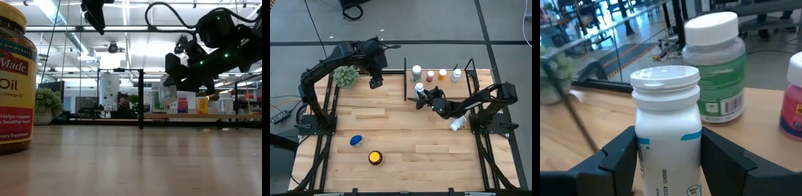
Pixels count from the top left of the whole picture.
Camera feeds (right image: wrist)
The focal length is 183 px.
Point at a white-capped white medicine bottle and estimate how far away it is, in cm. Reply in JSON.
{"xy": [667, 139], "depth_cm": 9.0}
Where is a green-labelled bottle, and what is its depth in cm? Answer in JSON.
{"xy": [717, 72], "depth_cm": 17.6}
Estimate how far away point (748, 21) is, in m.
2.461
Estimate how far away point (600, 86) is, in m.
0.494
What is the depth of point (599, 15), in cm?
412.3
